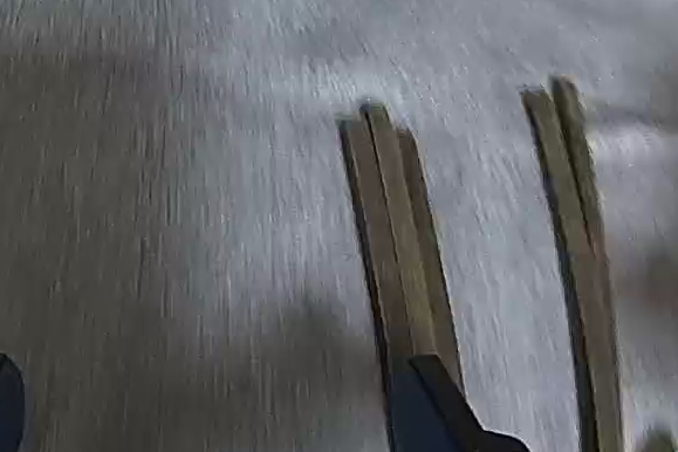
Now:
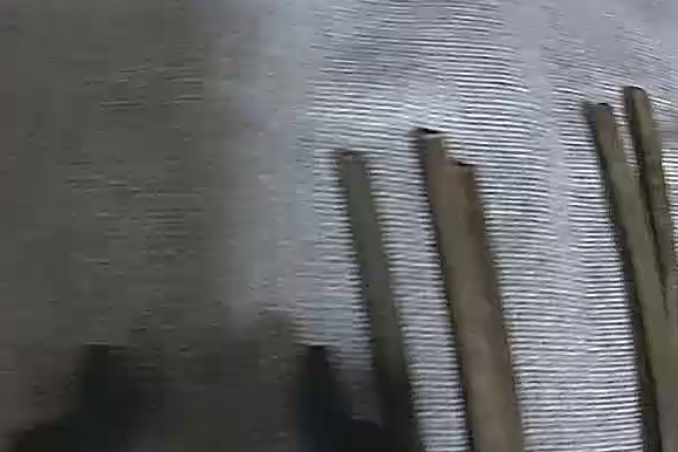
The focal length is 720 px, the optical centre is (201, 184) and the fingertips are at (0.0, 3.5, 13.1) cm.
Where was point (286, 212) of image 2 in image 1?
[251, 171]
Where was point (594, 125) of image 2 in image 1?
[526, 108]
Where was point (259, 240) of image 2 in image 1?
[228, 188]
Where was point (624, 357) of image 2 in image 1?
[554, 310]
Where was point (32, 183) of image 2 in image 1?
[31, 137]
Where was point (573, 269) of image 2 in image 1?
[504, 230]
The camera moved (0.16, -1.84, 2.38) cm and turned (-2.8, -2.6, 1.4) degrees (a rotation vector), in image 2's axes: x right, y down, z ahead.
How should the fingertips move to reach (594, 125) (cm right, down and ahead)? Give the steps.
Same point in image 1: (526, 108)
Lens distortion: noticeable, but triangulation still works here
Corrected for the turn = (526, 108) rotated by (2.8, 2.6, -1.4) degrees = (566, 62)
Disparity in y = 62 - 125 = -63 px
Pixels from centre = 62 - 184 = -122 px
Depth = (focal length × move down - pixels from centre × move ahead) / disparity = (720 × (-1.84) - (-122) × 2.38) / (-63) = (-1324.8 - (-290.36)) / (-63) = -1034.44 / (-63) = 16.4 cm
Right of the camera ≈ 10.1 cm
Down from the camera ≈ -1.5 cm
Offset = (right, down, depth) - fingertips = (10.1, -1.5, 16.4) - (0.0, 3.5, 13.1) = (10.1, -5.0, 3.3) cm
Would closing now pinch that exact spot? no
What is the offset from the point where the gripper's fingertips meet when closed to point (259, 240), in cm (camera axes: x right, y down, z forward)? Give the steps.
Same point in image 1: (228, 188)
Lens distortion: small
Corrected for the turn = (228, 188) rotated by (2.8, 2.6, -1.4) degrees = (261, 152)
Disparity in y = 152 - 240 = -88 px
Pixels from centre = 152 - 184 = -32 px
Depth = (focal length × move down - pixels from centre × move ahead) / disparity = (720 × (-1.84) - (-32) × 2.38) / (-88) = (-1324.8 - (-76.16)) / (-88) = -1248.64 / (-88) = 14.2 cm
Right of the camera = (x - centre x) × depth / focal length = (259 - 201) × 14.2 / 720 = 1.1 cm
Down from the camera = (y - centre y) × depth / focal length = (240 - 184) × 14.2 / 720 = 1.1 cm
Offset = (right, down, depth) - fingertips = (1.1, 1.1, 14.2) - (0.0, 3.5, 13.1) = (1.1, -2.4, 1.1) cm
Would closing now pinch that exact spot? no
